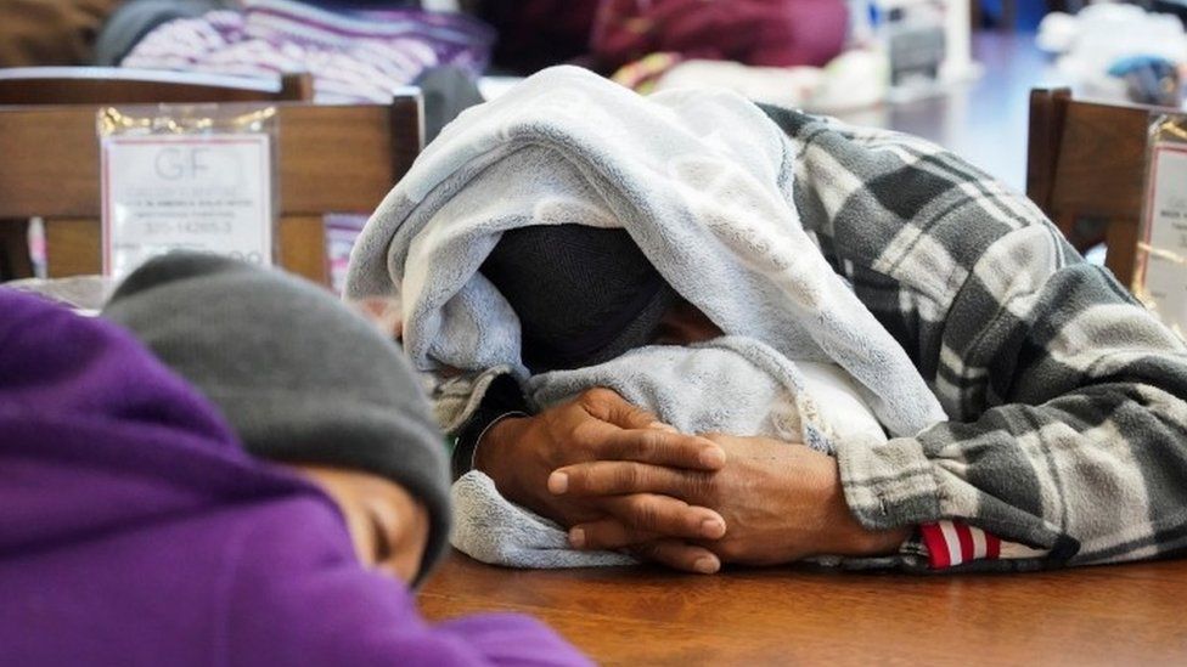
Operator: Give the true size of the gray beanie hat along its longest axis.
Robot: 22 centimetres
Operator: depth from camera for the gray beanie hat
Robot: 151 centimetres
